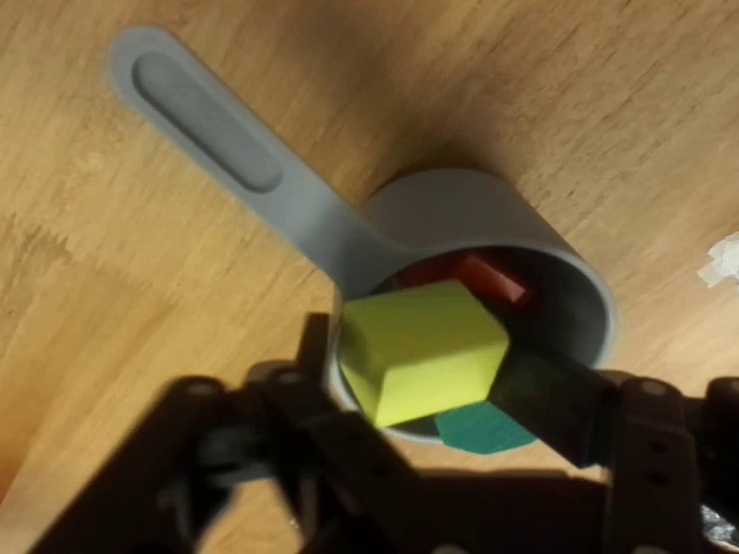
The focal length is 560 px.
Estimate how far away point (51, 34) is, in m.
0.169
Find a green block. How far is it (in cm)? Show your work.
Pixel: (425, 341)
Edges: (342, 370), (504, 329)
Span in pixels = sqrt((504 - 342)^2 + (370 - 329)^2) = 167 px
Physical span ≈ 4.5 cm
Distance from the camera = focal length * physical span / span in pixels = 560 * 4.5 / 167 = 15.1 cm
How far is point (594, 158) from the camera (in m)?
0.198
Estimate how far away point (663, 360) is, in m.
0.262
